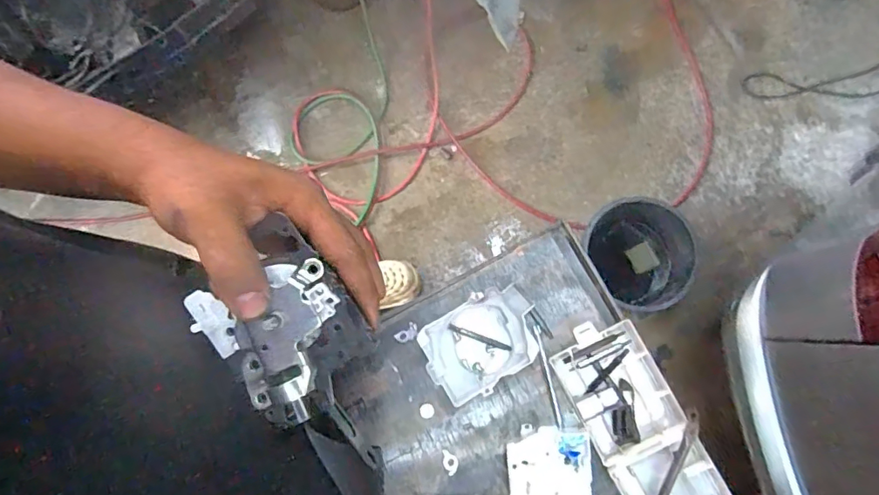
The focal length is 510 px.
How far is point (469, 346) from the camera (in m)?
0.476
